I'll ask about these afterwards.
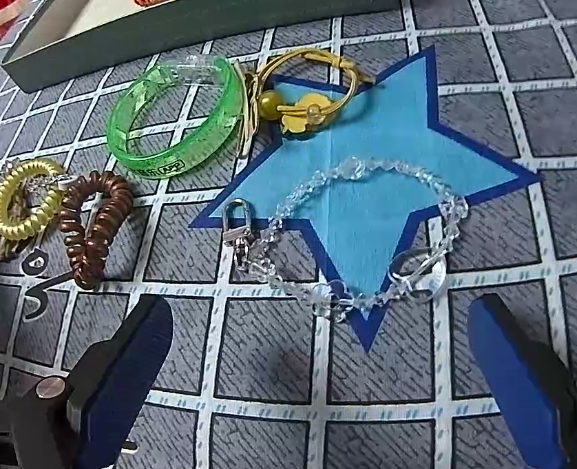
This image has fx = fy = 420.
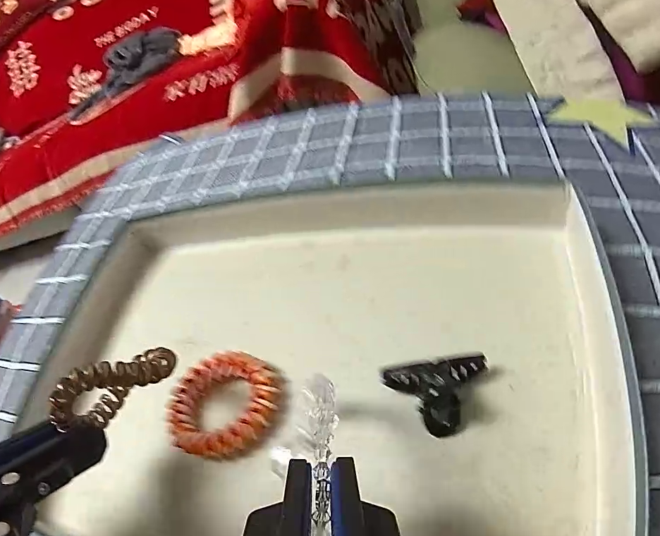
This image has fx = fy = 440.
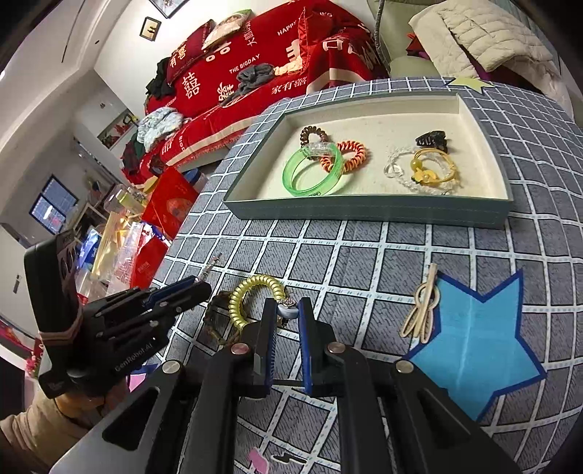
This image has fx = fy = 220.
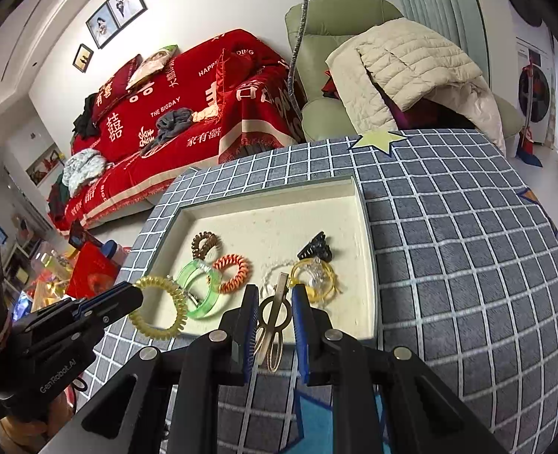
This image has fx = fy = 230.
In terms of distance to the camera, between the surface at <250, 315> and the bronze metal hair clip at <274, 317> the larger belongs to the bronze metal hair clip at <274, 317>.
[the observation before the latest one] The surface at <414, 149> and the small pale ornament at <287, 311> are 218 millimetres apart.
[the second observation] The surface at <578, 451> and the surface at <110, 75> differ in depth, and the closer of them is the surface at <578, 451>.
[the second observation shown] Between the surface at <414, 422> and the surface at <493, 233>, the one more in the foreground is the surface at <414, 422>.
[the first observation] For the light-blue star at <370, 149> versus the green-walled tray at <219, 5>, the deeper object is the green-walled tray.
